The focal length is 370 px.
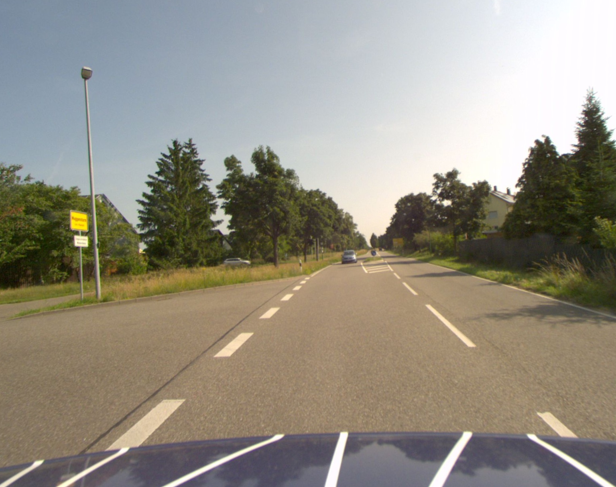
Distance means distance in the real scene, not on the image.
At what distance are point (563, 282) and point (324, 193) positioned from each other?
43241 millimetres

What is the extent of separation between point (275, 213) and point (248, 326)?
66.4ft

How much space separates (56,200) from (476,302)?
92.6ft

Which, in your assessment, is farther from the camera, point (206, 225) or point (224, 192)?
point (206, 225)

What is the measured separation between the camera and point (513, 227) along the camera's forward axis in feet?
61.3

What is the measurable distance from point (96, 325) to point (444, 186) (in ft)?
101

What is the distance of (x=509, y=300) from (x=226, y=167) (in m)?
25.1

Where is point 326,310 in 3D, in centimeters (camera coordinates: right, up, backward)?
(55, -178, -970)

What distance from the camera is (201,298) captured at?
1408cm

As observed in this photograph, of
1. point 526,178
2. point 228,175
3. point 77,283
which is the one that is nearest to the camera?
point 526,178

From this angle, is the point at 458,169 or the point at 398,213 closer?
the point at 458,169

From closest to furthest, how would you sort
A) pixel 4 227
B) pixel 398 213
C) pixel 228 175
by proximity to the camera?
pixel 4 227 → pixel 228 175 → pixel 398 213

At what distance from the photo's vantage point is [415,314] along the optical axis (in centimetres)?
832

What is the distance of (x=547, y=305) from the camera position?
8569 millimetres

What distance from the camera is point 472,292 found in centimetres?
1121

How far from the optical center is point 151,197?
40747mm

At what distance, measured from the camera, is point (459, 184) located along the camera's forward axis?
33.7 metres

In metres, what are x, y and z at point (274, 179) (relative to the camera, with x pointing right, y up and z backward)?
(-2.34, 4.71, -27.68)

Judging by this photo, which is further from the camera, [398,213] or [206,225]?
[398,213]

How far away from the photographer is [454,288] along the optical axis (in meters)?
12.6

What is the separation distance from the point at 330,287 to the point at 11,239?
22.2 metres

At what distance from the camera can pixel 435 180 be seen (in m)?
35.5

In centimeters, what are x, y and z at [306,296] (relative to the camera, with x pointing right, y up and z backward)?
(1, -186, -1269)
